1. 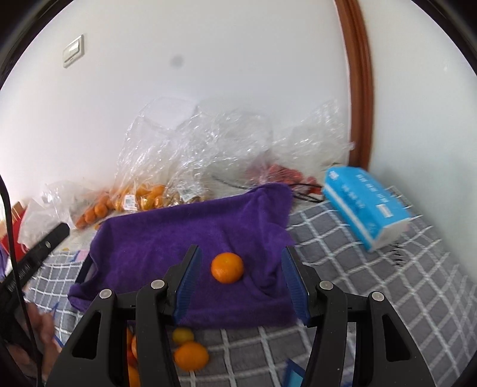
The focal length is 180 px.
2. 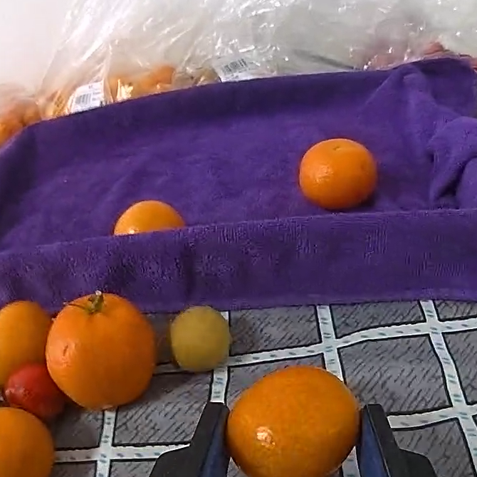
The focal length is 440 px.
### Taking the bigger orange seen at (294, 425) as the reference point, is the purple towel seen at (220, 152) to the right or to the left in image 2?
Left

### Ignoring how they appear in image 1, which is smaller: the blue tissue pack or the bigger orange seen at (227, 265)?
The bigger orange

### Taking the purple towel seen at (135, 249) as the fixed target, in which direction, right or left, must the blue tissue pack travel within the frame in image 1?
Left

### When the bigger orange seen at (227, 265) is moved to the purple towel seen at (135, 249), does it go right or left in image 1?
Left

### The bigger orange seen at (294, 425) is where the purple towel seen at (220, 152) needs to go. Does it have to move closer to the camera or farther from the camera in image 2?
Closer

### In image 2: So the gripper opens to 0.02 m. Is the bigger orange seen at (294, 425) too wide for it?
Yes

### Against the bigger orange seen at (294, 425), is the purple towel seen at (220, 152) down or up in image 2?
Up

